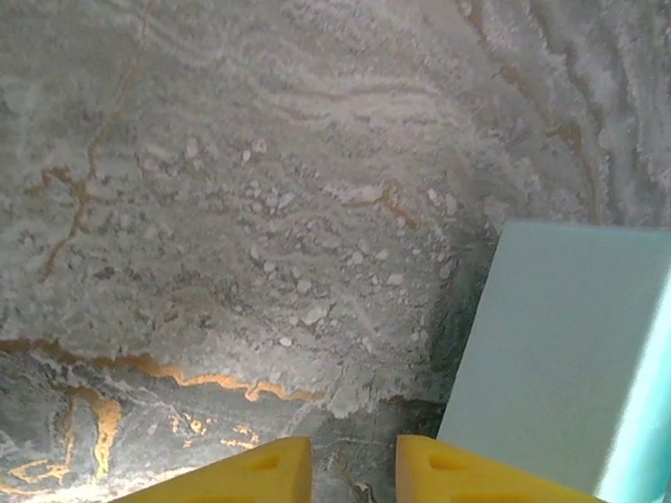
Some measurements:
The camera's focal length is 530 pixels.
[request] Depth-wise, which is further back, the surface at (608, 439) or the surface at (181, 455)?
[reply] surface at (181, 455)
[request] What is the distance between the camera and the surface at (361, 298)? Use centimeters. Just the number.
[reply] 12.7
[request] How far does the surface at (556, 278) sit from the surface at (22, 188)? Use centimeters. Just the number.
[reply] 10.2
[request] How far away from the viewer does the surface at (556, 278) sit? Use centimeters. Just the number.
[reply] 10.6
